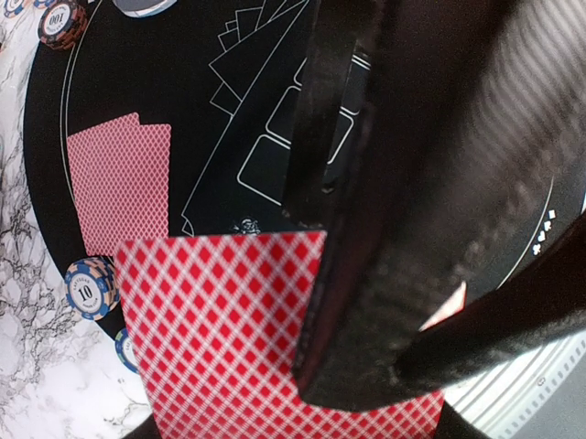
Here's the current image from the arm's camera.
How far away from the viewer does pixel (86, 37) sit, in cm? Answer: 16.3 cm
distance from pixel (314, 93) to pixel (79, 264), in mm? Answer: 182 mm
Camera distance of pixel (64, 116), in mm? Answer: 172 mm
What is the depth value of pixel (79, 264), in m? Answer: 0.167 m
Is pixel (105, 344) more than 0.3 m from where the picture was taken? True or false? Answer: false
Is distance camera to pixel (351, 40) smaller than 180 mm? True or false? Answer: true
